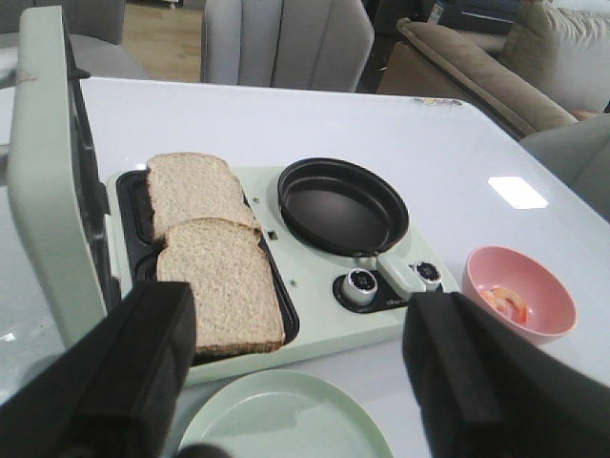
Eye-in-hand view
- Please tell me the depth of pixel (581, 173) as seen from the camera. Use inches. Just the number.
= 39.2
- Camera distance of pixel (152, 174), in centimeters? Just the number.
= 50.8
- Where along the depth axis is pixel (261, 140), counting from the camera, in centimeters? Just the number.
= 75.3
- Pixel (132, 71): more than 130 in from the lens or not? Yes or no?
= no
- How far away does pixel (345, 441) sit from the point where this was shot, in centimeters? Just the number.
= 41.3
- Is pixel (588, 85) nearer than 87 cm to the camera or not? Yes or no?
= no
